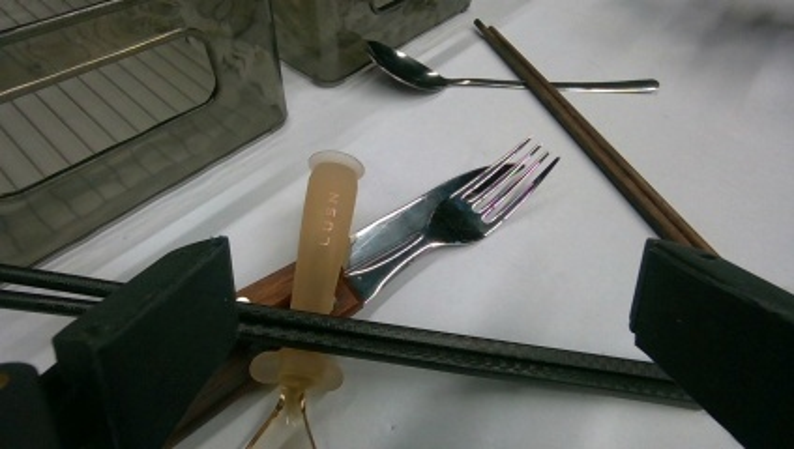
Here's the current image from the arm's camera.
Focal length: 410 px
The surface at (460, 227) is 0.0 centimeters above the table.
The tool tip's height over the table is 4.6 centimeters.
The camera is 14.0 centimeters above the table.
